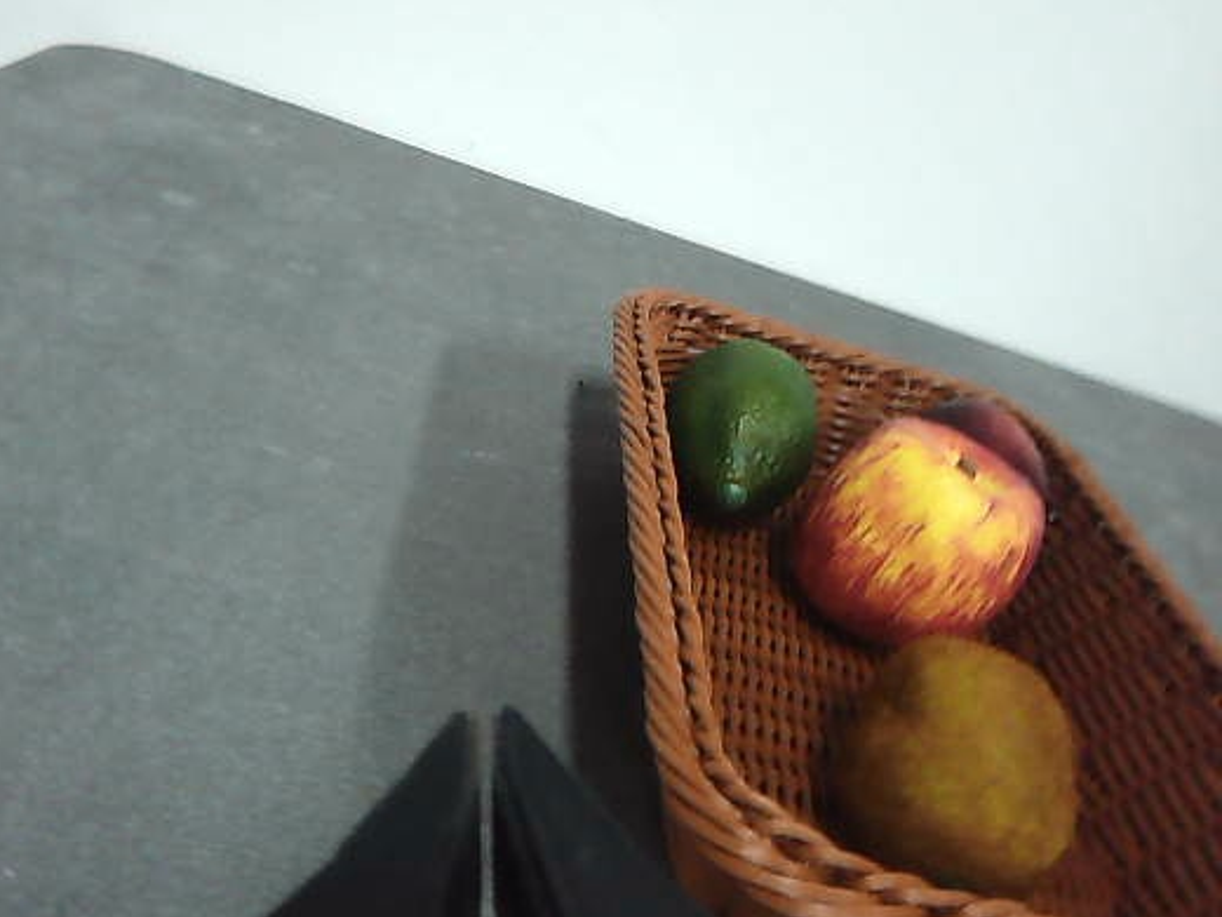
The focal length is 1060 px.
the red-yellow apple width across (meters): 0.066
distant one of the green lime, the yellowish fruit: green lime
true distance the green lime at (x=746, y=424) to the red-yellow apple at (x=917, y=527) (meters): 0.069
